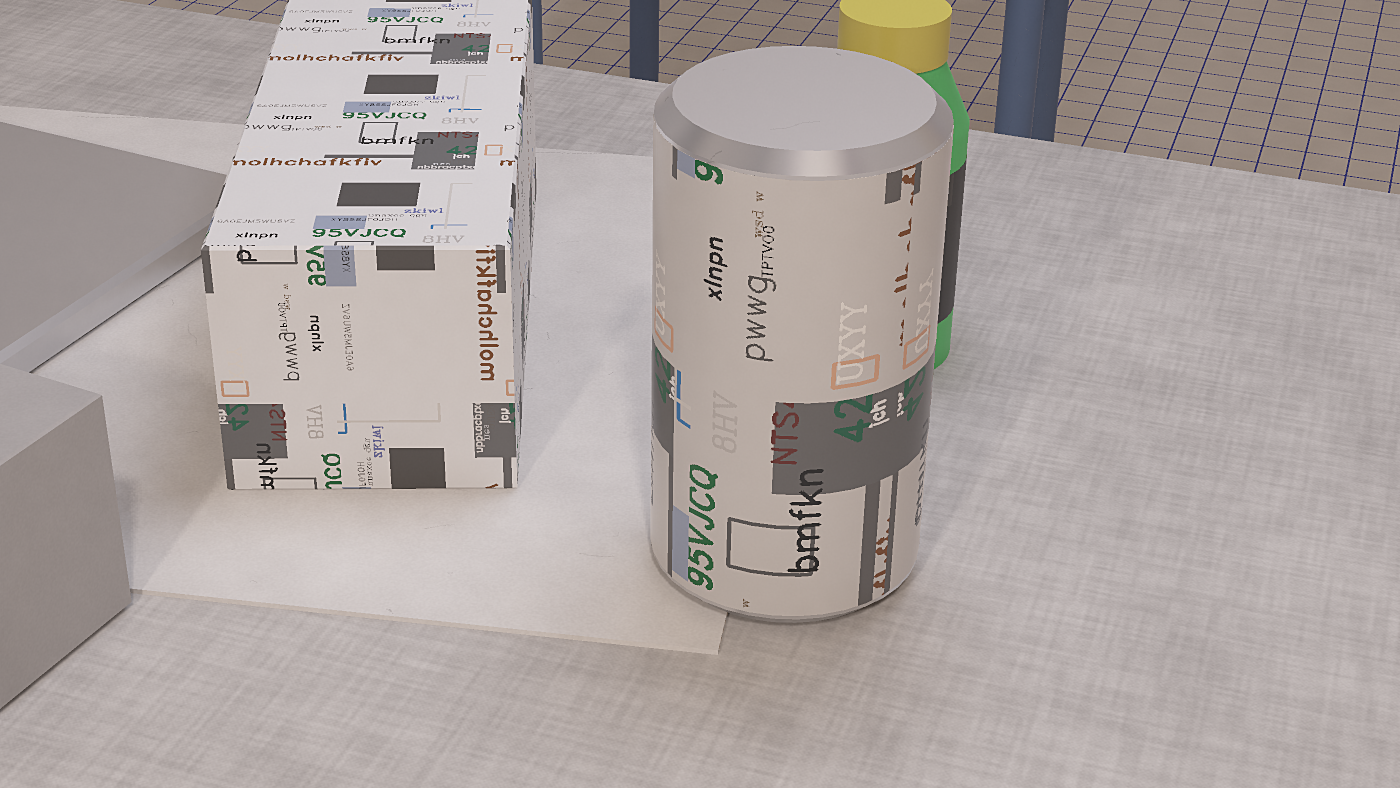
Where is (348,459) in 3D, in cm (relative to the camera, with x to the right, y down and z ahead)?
(-9.0, 1.7, 56.0)

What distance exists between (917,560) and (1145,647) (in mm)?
61

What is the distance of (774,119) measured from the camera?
18.51 inches

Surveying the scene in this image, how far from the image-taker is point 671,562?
524mm

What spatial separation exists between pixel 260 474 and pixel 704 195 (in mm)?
160

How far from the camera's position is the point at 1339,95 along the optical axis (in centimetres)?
253.2

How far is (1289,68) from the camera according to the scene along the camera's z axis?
2600 mm

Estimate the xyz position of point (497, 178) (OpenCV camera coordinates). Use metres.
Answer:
(-0.052, -0.055, 0.563)

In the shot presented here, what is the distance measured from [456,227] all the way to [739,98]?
93mm

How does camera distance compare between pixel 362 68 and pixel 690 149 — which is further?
pixel 362 68

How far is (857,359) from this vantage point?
1.576 feet

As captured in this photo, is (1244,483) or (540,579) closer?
(540,579)

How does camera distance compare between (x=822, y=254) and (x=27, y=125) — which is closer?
(x=822, y=254)

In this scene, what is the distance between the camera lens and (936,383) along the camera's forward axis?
619mm

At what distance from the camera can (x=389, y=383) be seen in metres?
0.549

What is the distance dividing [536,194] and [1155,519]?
249mm

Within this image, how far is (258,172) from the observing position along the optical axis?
1.850 ft
